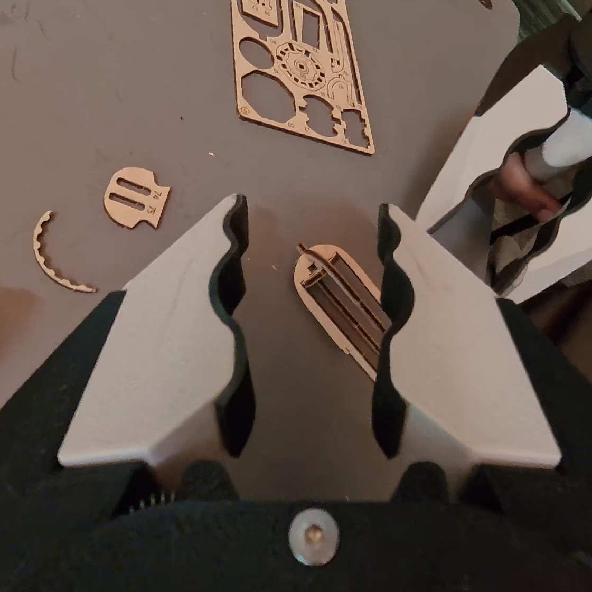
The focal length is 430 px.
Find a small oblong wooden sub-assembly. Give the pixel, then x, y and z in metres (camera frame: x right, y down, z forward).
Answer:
(325,293), at (0.015, -0.003, 0.206)

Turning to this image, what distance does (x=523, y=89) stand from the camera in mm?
173

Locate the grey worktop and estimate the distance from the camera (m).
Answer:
(45, 47), 0.170 m

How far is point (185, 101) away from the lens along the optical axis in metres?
0.197

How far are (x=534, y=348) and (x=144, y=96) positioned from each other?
0.186 metres

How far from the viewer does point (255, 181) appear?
0.205 m

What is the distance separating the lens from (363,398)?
7.94 inches

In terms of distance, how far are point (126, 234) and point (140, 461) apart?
0.119 meters

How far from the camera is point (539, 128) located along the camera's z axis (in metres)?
0.171

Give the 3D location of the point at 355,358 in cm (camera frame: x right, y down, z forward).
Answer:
(2.9, 2.7, 20.2)

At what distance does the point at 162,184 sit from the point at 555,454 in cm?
16.7

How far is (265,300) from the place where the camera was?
7.48 inches

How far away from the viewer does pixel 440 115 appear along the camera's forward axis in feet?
1.019

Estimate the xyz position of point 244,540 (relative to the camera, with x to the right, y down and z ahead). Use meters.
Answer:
(-0.006, 0.028, 0.054)

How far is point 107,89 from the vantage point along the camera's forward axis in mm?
179
